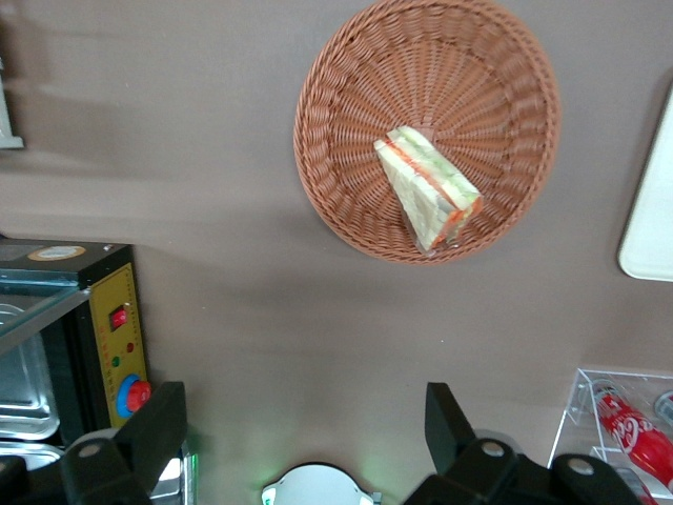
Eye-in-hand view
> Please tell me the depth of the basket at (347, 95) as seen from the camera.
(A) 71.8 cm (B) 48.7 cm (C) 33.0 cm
(B)
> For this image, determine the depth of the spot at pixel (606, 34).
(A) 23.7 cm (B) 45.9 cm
(B)
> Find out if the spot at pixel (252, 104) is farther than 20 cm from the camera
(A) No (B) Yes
(B)
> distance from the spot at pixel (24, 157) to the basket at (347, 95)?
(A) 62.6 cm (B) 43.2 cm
(B)
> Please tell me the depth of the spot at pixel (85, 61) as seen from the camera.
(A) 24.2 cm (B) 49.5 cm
(B)
